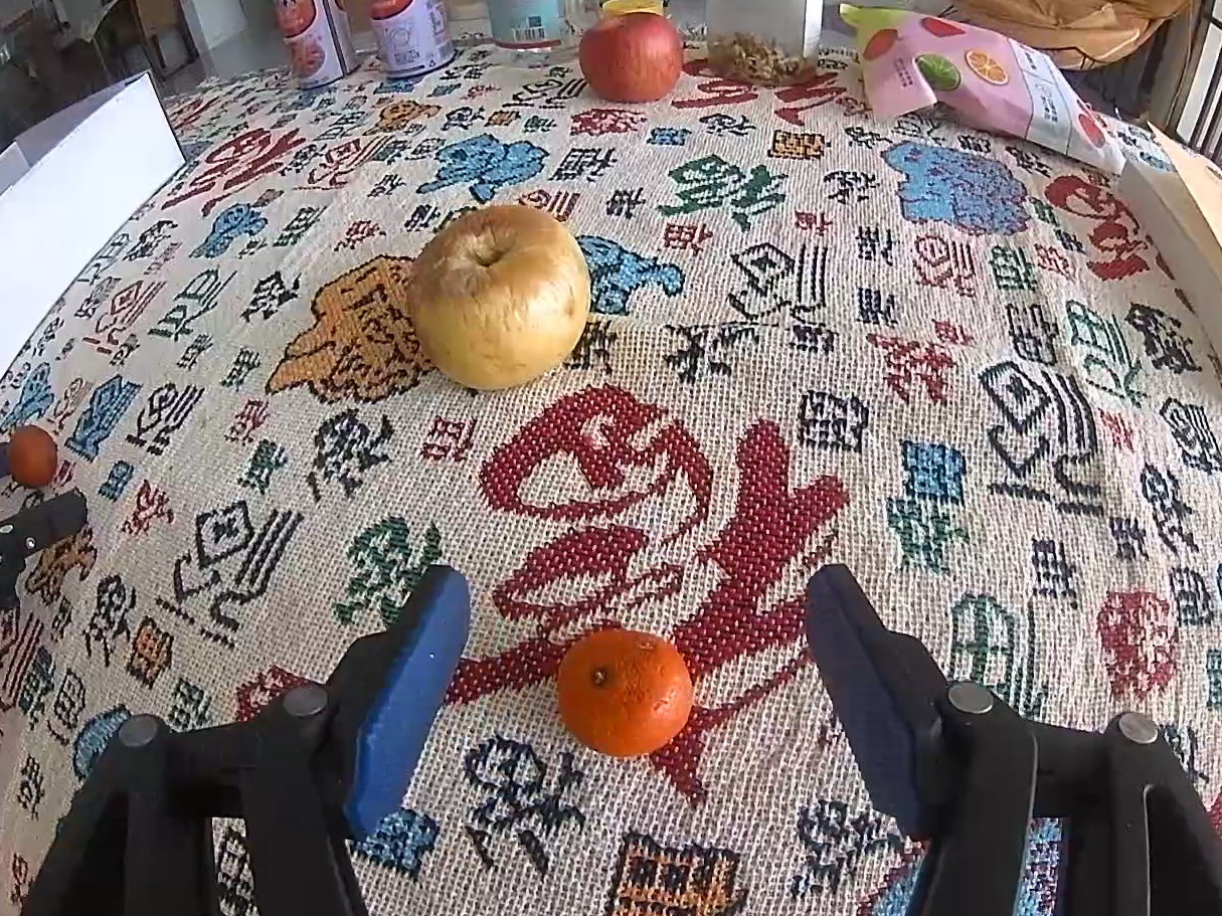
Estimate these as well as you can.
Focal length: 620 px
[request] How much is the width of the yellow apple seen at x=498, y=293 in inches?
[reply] ~2.4 in
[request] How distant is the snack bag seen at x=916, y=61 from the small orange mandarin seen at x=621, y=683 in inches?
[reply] ~15.0 in
